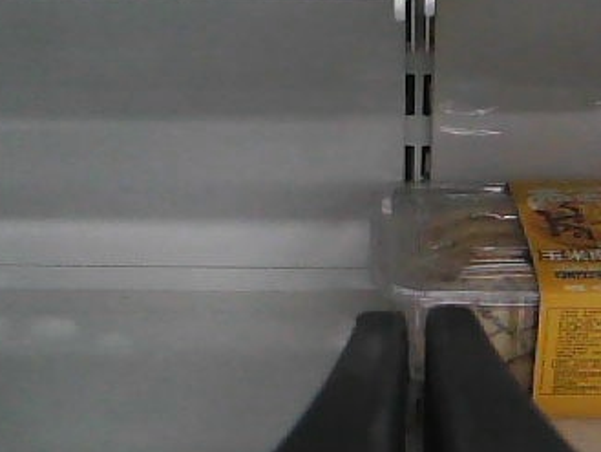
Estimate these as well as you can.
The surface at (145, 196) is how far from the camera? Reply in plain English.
It's roughly 0.629 meters from the lens.
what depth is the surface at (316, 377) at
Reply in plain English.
Its depth is about 0.552 meters.
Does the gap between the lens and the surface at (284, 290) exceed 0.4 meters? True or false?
True.
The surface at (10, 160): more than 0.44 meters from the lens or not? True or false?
True.
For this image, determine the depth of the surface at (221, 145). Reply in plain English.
It's about 0.608 meters away.
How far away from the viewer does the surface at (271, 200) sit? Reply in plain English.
Roughly 0.619 meters from the viewpoint.
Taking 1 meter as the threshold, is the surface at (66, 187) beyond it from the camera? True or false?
False.
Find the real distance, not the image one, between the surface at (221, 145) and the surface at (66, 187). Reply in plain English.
It's about 0.111 meters.
